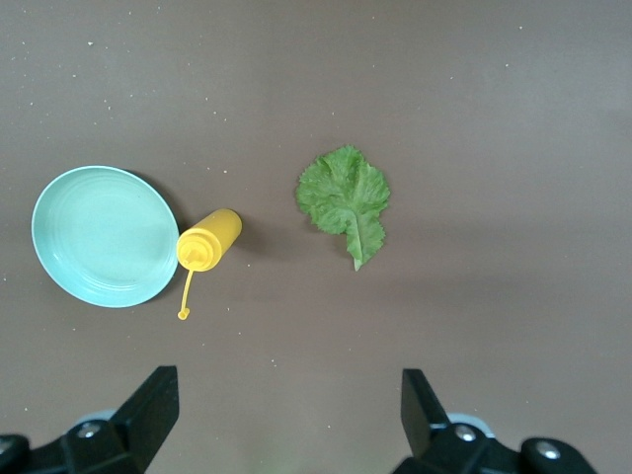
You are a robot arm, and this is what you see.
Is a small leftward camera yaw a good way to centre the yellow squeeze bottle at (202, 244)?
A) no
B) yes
B

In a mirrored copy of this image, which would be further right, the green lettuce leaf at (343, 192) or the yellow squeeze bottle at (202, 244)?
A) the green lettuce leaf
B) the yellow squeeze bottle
B

